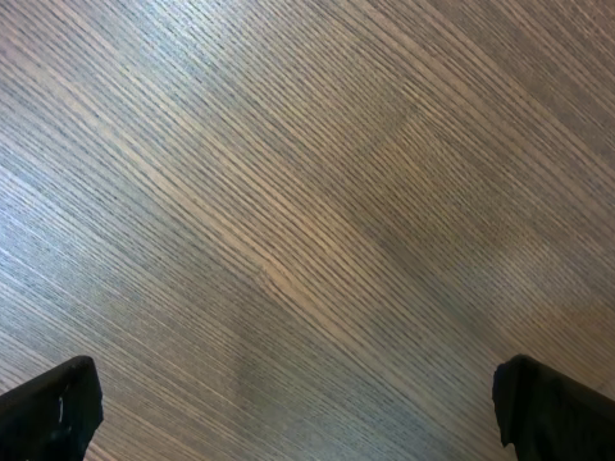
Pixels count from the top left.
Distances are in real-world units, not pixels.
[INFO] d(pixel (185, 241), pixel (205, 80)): 6.8 cm
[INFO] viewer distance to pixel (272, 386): 19.9 cm
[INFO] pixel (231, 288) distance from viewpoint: 18.7 cm
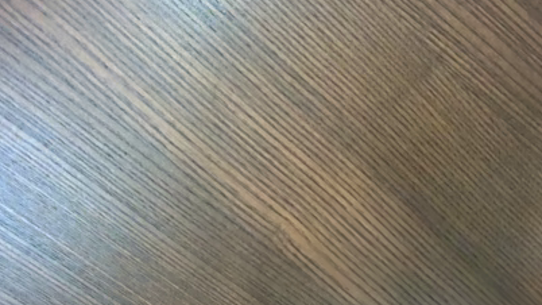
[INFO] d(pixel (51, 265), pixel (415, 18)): 18.3 cm
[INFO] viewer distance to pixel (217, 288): 19.2 cm
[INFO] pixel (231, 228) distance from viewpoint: 18.7 cm
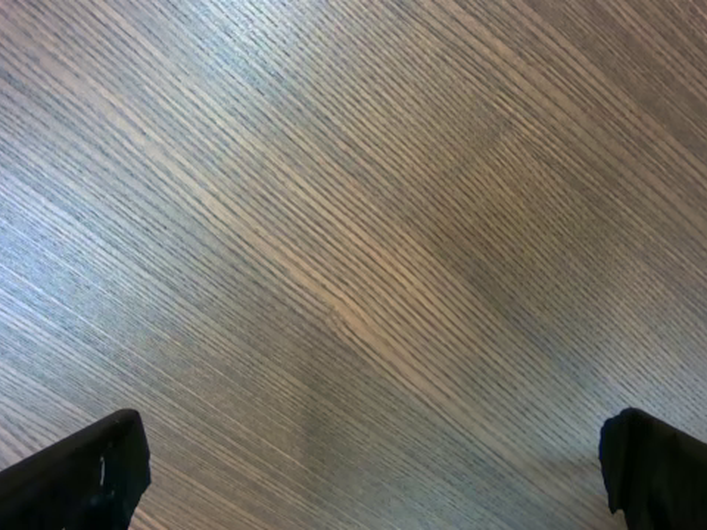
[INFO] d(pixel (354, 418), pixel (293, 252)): 7.3 cm
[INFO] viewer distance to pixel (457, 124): 16.7 cm
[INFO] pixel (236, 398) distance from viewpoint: 19.7 cm
